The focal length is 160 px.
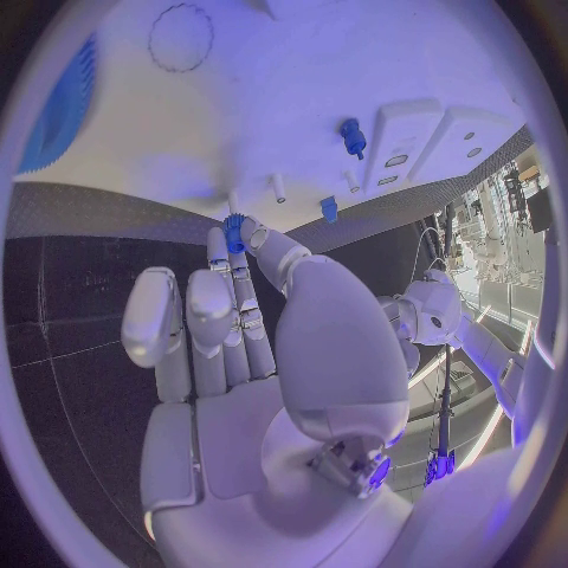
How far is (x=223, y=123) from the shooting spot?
6.4 cm

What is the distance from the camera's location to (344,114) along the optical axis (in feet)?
0.235

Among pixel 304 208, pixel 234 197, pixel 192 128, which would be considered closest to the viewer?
pixel 192 128

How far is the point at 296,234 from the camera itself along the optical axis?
1.034ft

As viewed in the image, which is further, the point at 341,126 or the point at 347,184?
the point at 347,184

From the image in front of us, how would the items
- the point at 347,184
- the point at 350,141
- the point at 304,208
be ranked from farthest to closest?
the point at 304,208 → the point at 347,184 → the point at 350,141

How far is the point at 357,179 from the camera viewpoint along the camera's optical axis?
151 millimetres

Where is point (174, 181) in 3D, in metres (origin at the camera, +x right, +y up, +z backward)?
(-0.073, 0.057, -0.089)

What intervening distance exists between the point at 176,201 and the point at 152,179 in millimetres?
34

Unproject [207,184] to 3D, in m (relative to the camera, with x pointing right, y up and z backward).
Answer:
(-0.054, 0.061, -0.106)

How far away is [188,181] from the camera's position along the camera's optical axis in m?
0.095

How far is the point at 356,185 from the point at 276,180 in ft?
0.260

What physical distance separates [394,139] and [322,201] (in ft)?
0.364

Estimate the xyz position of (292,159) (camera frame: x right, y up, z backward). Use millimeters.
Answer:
(11, 76, -107)

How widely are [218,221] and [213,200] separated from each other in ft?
0.138

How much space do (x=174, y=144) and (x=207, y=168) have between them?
29 millimetres

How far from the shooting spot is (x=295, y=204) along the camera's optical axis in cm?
18.4

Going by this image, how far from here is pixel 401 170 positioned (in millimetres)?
125

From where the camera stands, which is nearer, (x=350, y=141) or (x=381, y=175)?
(x=350, y=141)

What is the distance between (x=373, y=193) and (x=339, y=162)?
0.103 meters

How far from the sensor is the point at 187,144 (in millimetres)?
67

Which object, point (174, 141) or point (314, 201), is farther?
point (314, 201)

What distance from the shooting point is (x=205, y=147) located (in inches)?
2.92
